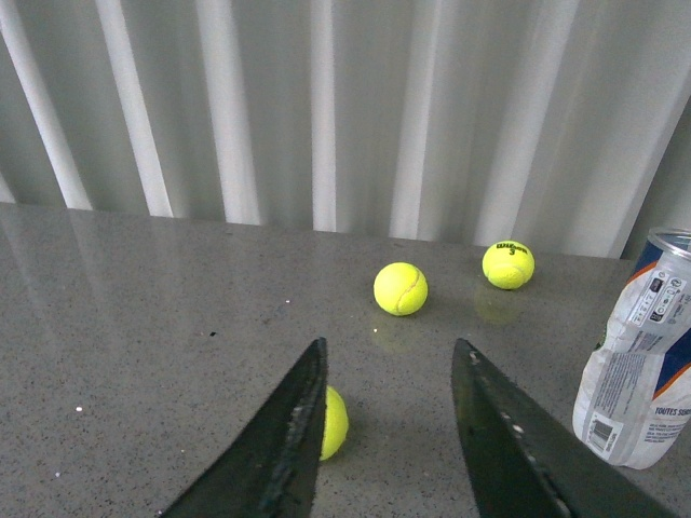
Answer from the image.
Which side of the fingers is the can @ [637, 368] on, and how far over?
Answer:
right: 21.2 cm
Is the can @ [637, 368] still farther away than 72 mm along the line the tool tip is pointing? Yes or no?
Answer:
yes
